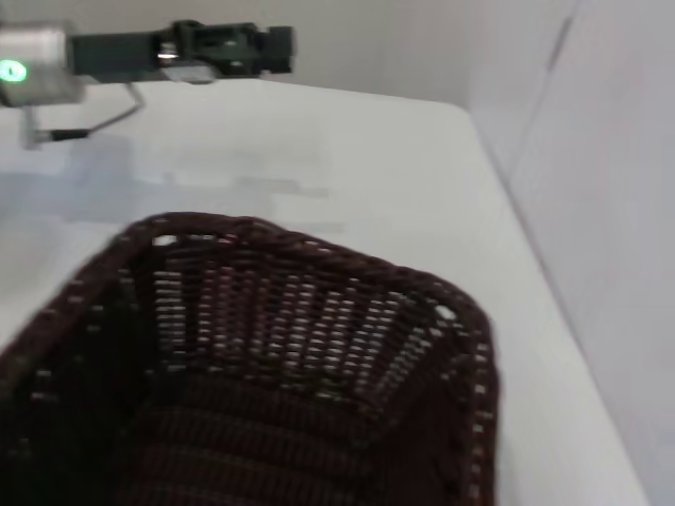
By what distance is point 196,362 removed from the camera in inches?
17.54

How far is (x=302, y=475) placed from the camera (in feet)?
1.297

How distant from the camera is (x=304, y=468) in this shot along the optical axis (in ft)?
1.311

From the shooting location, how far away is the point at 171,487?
0.376 metres

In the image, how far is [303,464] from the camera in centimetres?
40.2

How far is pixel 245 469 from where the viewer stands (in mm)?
393
